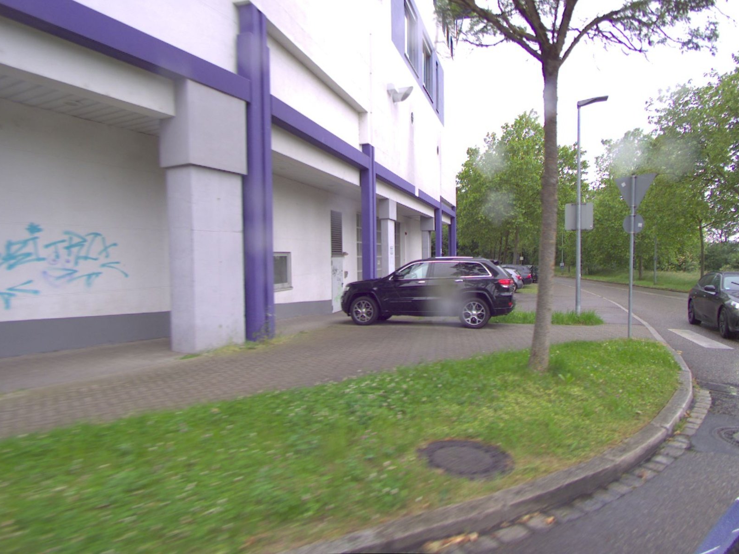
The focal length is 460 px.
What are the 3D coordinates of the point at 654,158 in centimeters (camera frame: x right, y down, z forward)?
(1832, -733, 2886)

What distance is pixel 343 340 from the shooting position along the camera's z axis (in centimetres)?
889

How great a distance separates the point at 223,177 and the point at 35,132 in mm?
2923

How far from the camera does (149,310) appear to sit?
30.5 ft

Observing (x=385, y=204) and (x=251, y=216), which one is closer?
(x=251, y=216)

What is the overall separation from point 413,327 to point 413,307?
38.7 inches

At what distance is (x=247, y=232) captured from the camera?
8.76 metres

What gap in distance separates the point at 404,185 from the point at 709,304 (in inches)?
460

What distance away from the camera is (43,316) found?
301 inches

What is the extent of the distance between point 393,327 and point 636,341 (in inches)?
203

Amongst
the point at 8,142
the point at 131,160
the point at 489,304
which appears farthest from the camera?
the point at 489,304

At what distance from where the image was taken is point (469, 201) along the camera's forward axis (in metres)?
37.3

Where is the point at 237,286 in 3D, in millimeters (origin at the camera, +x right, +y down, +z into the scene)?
(-2409, 158, 8449)

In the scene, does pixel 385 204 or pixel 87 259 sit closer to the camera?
pixel 87 259

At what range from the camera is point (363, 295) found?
12.2 meters

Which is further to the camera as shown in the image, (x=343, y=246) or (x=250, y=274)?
(x=343, y=246)

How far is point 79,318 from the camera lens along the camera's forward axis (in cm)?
812

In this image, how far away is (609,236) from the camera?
5157 centimetres

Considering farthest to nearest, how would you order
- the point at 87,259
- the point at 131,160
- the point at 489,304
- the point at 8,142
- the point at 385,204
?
the point at 385,204 → the point at 489,304 → the point at 131,160 → the point at 87,259 → the point at 8,142

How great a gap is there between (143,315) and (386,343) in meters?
4.80

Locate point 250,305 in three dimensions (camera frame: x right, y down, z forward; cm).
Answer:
(-225, 53, 878)

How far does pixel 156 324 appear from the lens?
9365 millimetres

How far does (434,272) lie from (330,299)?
21.7ft
